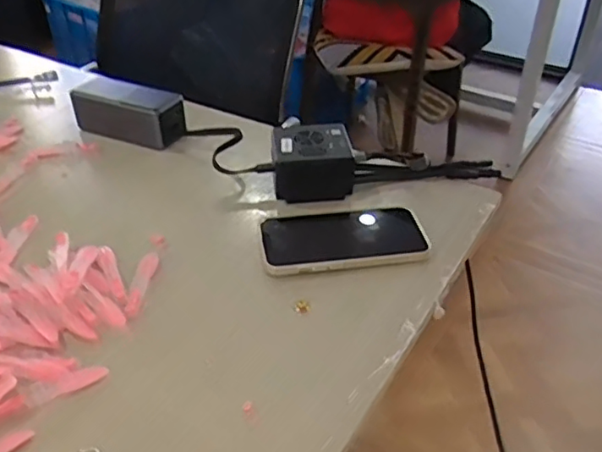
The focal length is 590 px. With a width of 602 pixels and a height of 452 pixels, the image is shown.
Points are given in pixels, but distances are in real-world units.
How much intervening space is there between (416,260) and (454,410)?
83.6cm

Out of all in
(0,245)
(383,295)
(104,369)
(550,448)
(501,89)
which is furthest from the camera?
(501,89)

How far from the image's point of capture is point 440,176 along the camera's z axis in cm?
59.6

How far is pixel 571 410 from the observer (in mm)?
1283

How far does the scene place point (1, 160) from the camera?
2.128ft

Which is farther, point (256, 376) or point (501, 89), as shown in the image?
point (501, 89)

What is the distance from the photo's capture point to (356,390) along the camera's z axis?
1.410 ft

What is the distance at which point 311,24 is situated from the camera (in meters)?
1.644

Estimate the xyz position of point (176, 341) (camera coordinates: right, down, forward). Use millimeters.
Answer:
(-95, 88, 450)

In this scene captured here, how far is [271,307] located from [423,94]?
1424mm

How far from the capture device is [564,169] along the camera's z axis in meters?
2.240

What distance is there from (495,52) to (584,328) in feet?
4.119

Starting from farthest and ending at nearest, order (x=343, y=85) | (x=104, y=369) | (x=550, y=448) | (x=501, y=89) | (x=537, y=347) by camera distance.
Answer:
1. (x=501, y=89)
2. (x=343, y=85)
3. (x=537, y=347)
4. (x=550, y=448)
5. (x=104, y=369)

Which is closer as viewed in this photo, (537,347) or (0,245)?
(0,245)

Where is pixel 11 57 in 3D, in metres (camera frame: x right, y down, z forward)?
(-0.405, -0.236, 0.828)

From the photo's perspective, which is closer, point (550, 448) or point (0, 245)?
point (0, 245)

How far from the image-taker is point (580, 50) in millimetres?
2354

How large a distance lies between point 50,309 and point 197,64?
1.553m

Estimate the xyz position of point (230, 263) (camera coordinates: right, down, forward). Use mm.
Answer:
(-59, 32, 498)

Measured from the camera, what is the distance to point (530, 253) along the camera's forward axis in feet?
5.524

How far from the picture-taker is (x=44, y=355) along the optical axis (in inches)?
16.55

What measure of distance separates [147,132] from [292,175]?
0.186m

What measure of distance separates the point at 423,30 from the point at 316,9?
0.298m
